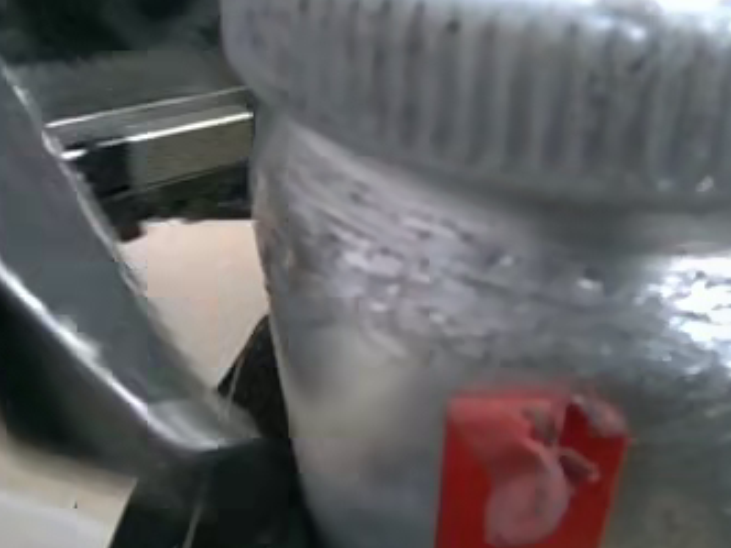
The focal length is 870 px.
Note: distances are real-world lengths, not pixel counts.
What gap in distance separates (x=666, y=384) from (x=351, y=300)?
0.065 feet

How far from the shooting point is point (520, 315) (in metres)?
0.051

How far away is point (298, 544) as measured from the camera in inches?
2.49

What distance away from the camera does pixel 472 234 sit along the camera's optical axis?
5.1 centimetres

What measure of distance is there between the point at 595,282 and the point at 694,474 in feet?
0.046

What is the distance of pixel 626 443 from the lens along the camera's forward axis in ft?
0.170

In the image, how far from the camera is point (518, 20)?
1.85 inches

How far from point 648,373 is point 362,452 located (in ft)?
0.063

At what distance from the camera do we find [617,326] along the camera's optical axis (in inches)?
1.99

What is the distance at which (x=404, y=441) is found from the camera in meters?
0.056

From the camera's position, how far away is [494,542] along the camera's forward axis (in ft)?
0.179

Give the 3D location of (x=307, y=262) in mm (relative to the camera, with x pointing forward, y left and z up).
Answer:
(57, 4, 1)

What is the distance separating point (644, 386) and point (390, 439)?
16mm

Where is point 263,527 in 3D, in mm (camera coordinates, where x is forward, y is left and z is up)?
(63, 7, -18)

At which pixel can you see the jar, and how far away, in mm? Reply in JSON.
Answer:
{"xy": [606, 395], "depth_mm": 51}
